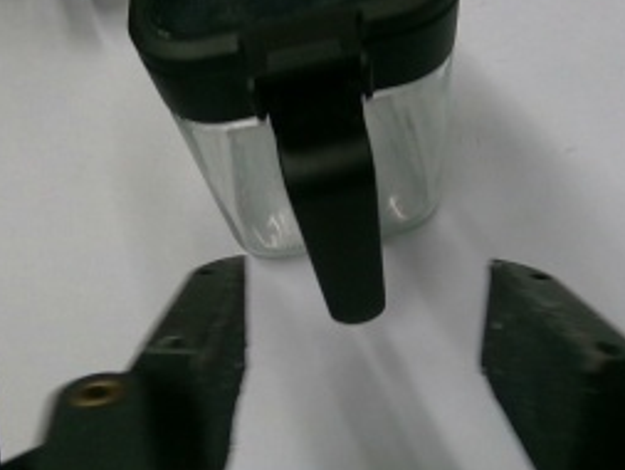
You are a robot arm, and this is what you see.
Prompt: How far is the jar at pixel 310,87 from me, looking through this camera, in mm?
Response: 109 mm

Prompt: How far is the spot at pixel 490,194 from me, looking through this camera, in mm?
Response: 184 mm

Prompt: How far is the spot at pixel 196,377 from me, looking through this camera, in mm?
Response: 70 mm

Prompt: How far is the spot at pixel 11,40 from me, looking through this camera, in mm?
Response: 276 mm

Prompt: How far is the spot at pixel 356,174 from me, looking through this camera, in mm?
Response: 107 mm

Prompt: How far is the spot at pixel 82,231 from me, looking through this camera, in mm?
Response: 202 mm

